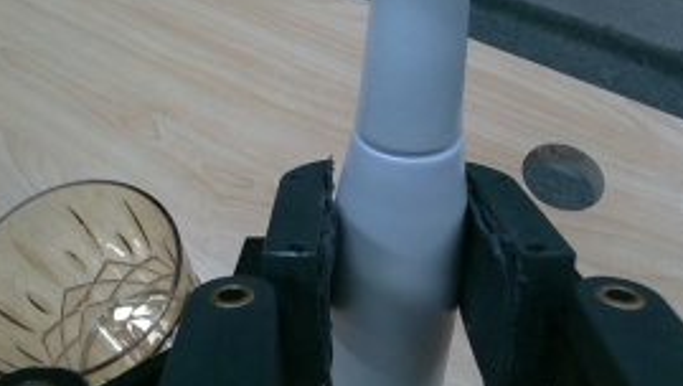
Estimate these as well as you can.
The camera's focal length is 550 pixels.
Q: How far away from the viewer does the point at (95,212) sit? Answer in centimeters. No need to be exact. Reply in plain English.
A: That's 23 centimeters.
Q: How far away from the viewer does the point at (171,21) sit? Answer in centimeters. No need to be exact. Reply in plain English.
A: That's 41 centimeters.
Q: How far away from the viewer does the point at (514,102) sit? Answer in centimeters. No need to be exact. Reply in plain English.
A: That's 37 centimeters.
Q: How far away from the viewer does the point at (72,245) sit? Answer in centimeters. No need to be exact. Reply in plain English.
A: That's 24 centimeters.
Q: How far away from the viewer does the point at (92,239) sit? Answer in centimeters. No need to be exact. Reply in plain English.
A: That's 24 centimeters.
